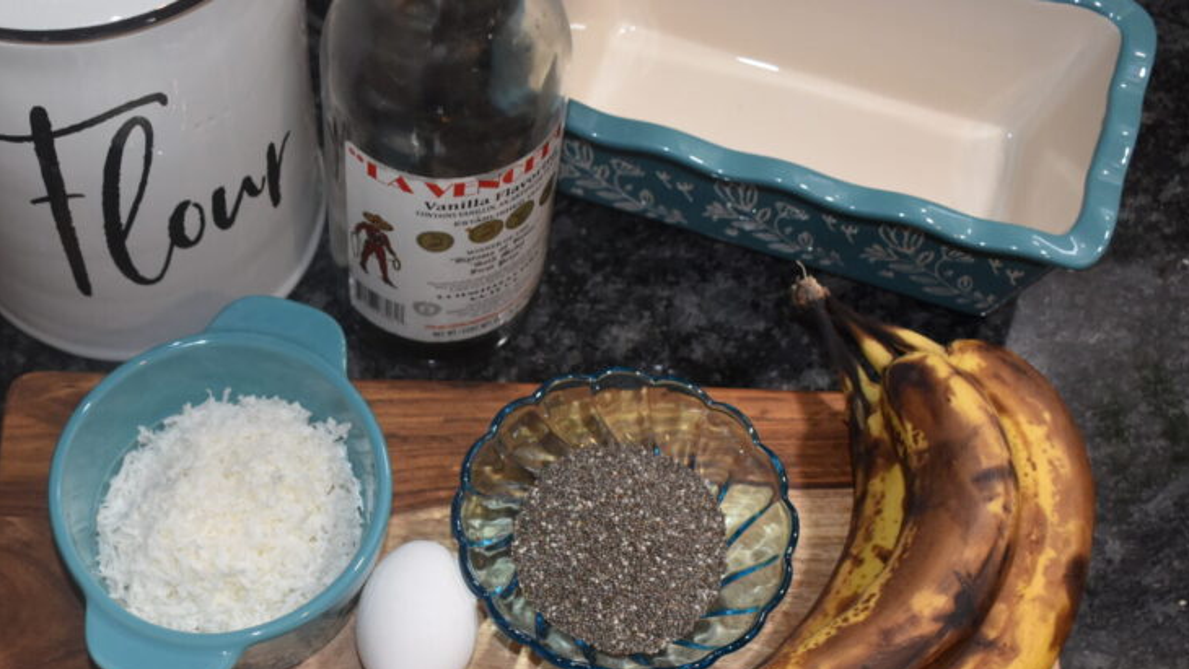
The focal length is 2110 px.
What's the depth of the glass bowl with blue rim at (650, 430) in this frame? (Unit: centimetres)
Depth: 80.3 centimetres.

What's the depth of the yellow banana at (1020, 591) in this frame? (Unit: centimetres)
Depth: 72.3 centimetres.

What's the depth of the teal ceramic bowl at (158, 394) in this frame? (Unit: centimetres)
Depth: 77.8 centimetres.

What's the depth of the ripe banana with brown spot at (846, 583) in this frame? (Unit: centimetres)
Depth: 74.8 centimetres.

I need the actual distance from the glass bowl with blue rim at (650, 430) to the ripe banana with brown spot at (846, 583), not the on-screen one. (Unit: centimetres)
Somewhere around 10.1 centimetres.

